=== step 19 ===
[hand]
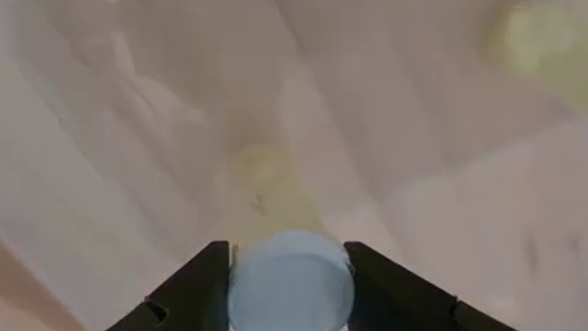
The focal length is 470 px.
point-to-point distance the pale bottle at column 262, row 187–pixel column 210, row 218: 2.3 cm
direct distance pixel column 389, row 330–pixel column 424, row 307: 0.9 cm
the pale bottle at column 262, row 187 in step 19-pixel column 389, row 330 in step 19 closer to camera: pixel column 389, row 330 in step 19
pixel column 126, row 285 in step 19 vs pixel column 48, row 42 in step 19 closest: pixel column 48, row 42 in step 19
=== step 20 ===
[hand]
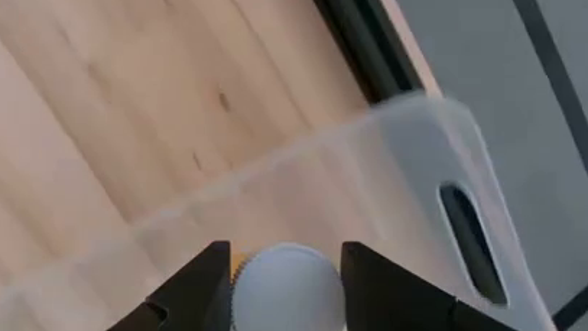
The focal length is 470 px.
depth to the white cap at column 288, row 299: 10.7 cm
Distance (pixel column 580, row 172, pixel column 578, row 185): 3.8 cm
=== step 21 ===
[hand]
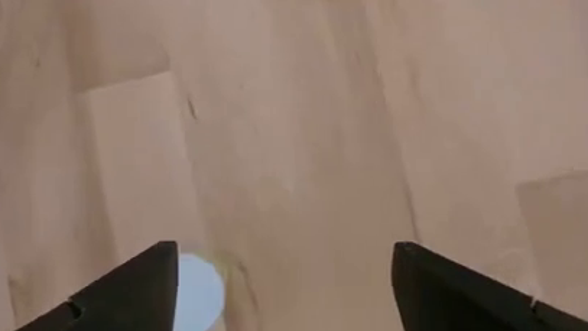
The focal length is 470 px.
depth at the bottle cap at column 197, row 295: 14.7 cm
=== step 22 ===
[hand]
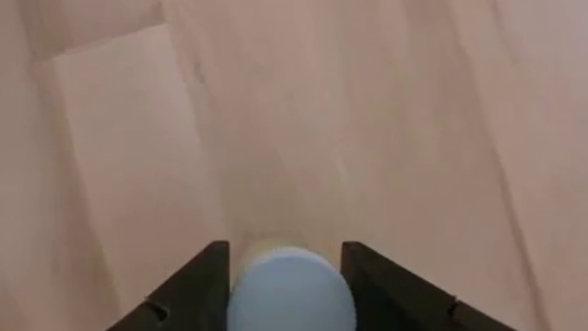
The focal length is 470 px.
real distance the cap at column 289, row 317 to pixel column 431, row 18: 11.4 cm
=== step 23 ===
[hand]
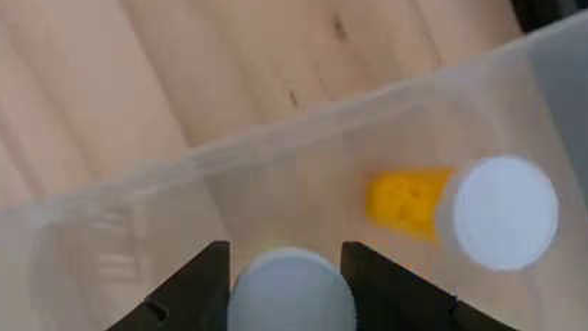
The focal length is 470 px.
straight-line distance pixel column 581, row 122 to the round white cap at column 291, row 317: 15.2 cm
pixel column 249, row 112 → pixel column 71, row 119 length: 6.2 cm
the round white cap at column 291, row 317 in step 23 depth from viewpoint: 9.6 cm
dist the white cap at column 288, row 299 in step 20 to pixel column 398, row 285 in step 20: 3.2 cm
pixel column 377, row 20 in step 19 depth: 14.7 cm
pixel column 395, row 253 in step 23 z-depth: 18.0 cm
